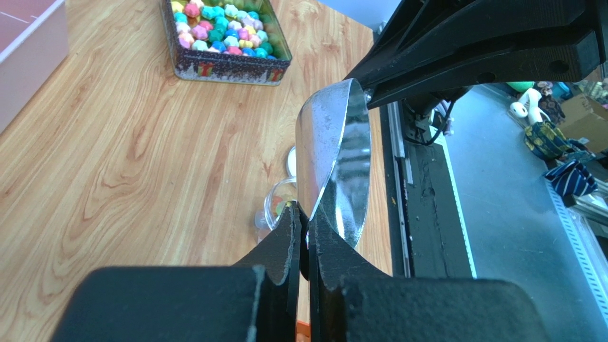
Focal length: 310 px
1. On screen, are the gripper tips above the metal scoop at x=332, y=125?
No
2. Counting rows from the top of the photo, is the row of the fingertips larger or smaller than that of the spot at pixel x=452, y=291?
Smaller
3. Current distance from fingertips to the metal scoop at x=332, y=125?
Roughly 4.4 cm
